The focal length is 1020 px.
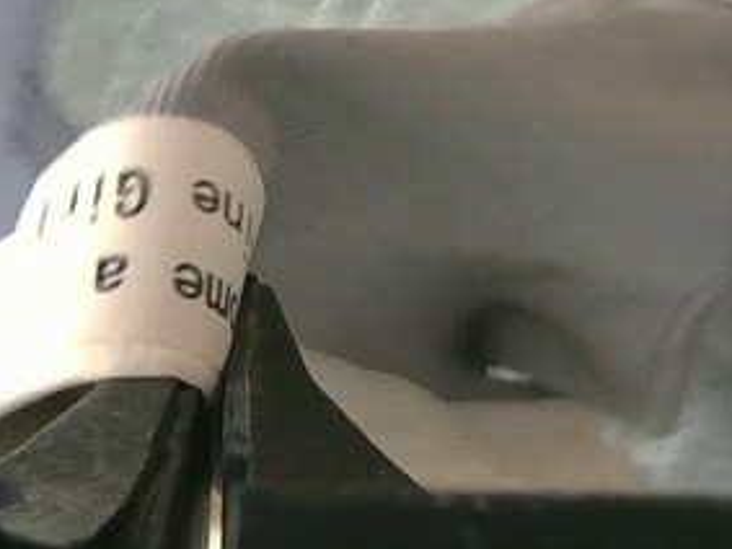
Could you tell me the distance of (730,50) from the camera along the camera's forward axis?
220 mm

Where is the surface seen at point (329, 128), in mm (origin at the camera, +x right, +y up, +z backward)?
(-6, 24, -165)

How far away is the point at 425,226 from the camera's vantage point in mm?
182

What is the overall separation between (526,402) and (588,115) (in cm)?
6.0

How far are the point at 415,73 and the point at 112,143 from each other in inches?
2.70

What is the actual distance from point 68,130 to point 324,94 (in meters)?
0.620

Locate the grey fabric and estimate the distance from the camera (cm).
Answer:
(580, 211), 19.5 cm

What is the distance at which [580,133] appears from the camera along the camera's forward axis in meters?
0.193

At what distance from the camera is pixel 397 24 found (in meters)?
0.444

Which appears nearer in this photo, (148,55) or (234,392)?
(234,392)

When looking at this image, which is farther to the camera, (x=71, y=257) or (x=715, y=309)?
(x=715, y=309)

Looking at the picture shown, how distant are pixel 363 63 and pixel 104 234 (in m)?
0.068

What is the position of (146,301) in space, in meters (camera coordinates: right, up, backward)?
(-0.025, -0.003, -0.112)

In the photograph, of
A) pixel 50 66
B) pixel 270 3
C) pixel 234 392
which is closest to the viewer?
pixel 234 392

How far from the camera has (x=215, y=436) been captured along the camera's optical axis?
0.298 feet

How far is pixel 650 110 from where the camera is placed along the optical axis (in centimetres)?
20.3

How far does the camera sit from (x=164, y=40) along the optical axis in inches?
24.11

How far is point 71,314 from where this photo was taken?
0.366 feet
